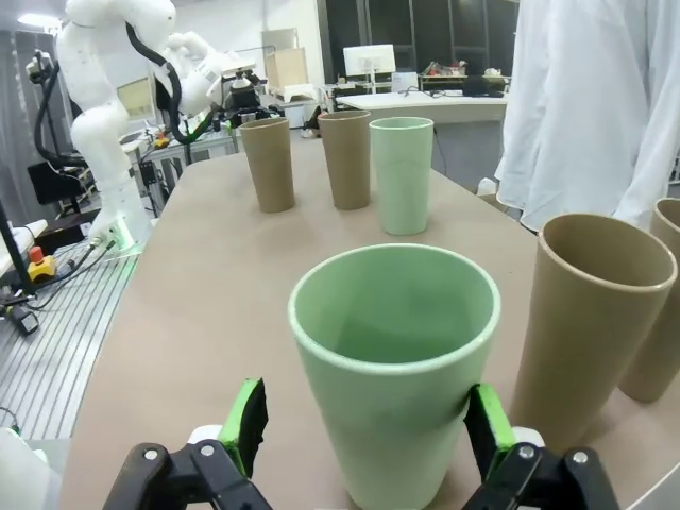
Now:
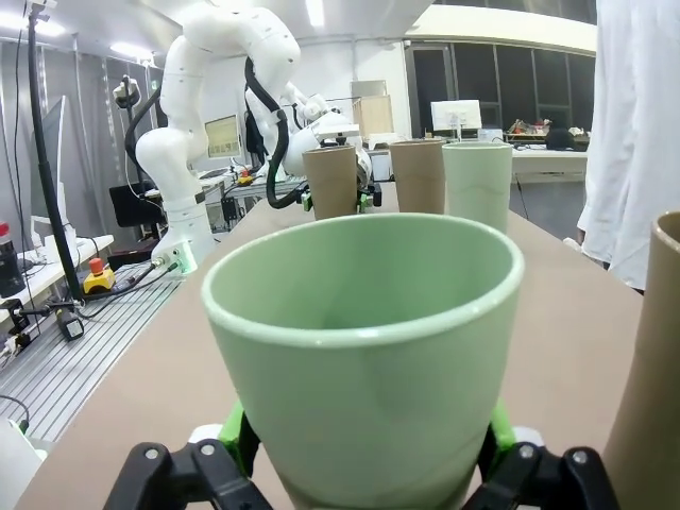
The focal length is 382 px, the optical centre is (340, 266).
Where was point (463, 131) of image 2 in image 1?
[377, 75]
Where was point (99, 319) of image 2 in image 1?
[50, 308]
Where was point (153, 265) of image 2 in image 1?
[92, 245]
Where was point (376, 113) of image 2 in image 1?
[290, 66]
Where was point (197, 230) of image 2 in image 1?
[129, 205]
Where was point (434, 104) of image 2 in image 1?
[347, 50]
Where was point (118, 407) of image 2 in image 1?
[118, 395]
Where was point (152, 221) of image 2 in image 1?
[72, 195]
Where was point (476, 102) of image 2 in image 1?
[390, 47]
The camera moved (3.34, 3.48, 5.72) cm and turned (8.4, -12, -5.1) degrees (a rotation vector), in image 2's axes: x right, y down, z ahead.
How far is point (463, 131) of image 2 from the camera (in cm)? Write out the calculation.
Same point in image 1: (377, 75)
Lens distortion: too large to triangulate
Depth: about 504.8 cm
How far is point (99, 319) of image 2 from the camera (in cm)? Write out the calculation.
Same point in image 1: (50, 308)
Lens distortion: too large to triangulate
Depth: about 78.6 cm
